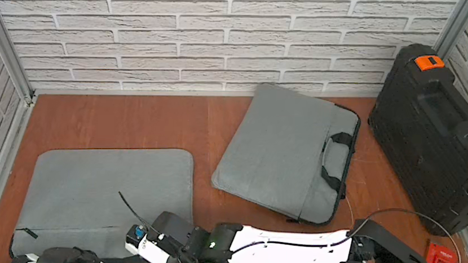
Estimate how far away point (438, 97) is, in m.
0.896
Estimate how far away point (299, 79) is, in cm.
123.3
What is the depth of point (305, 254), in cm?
53.0
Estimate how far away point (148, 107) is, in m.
1.206
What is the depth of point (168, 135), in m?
1.128
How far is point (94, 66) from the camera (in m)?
1.202
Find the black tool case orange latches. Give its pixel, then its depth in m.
(447, 160), 0.842 m
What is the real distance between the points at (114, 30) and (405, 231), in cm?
89.2
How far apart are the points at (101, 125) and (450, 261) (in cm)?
92.2
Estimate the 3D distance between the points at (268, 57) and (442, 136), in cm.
50.2
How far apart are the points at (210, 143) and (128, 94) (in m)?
0.315
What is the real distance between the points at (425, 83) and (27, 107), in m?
1.079
